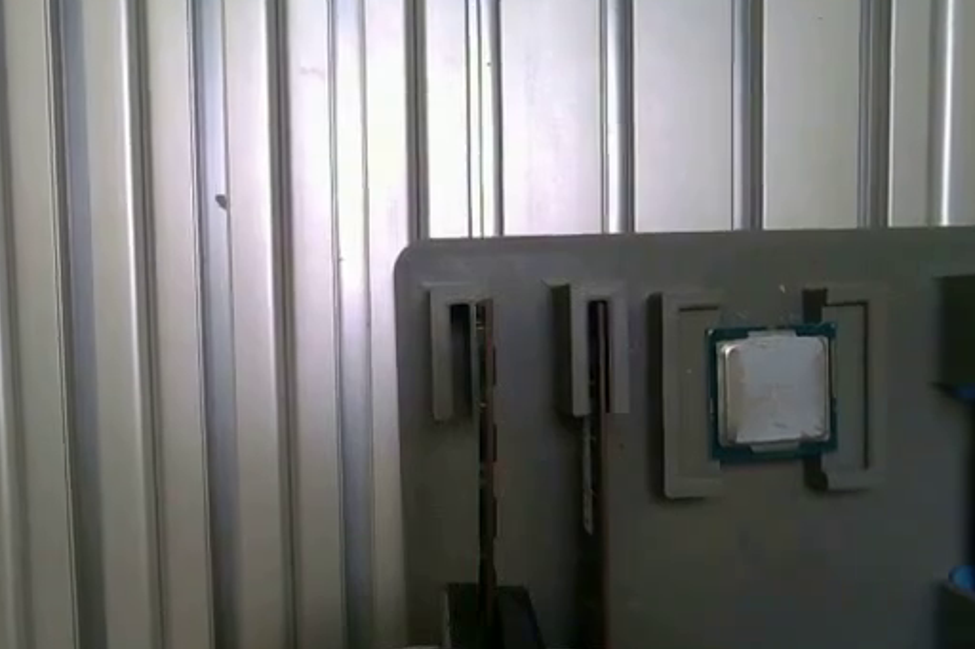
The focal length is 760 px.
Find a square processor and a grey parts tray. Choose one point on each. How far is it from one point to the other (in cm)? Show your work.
Square processor: pixel (770, 375), depth ≈ 20.6 cm
Grey parts tray: pixel (793, 575), depth ≈ 22.3 cm
Offset in the image plane ≈ 6.1 cm
Depth offset = 22.3 - 20.6 = 1.7 cm
Total distance = √(offset in the image plane² + depth offset²) = √(6.1² + 1.7²) = 6.3 cm
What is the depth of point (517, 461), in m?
0.216
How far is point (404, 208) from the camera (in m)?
0.219
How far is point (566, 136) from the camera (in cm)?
22.0
